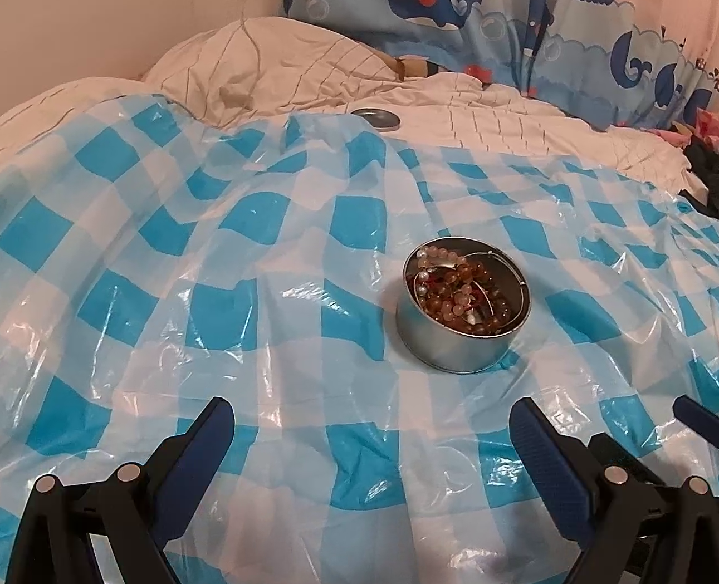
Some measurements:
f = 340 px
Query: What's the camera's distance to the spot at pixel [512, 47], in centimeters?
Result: 76.8 cm
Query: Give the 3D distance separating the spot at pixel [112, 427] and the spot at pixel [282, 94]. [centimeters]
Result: 72.6 cm
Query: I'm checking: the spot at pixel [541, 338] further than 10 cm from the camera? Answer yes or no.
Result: yes
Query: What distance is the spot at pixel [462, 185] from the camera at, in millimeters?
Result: 424 mm
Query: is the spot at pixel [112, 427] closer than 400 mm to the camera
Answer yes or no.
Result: yes
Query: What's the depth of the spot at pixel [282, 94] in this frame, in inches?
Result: 26.3 in
